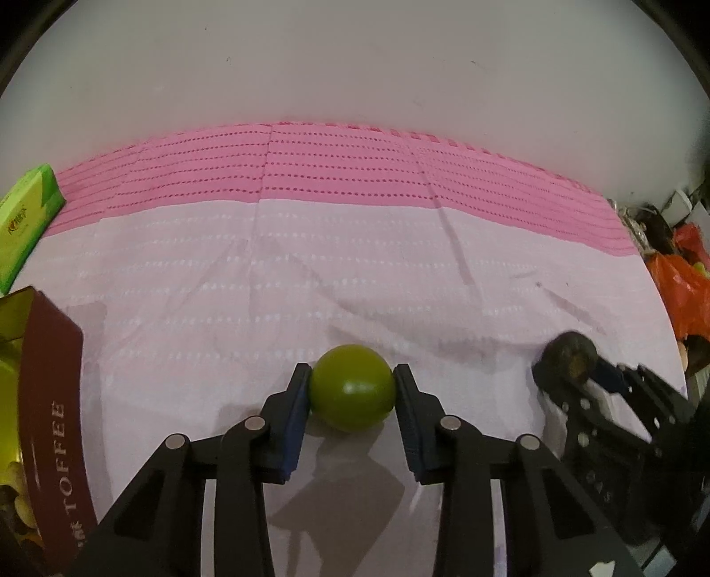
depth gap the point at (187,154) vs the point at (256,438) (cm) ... 14.0
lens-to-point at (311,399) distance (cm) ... 10.3
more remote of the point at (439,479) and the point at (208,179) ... point at (208,179)
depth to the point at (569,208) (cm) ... 28.4
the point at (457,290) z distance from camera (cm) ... 16.4
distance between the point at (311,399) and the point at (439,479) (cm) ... 5.8
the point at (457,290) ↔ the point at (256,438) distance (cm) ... 14.1
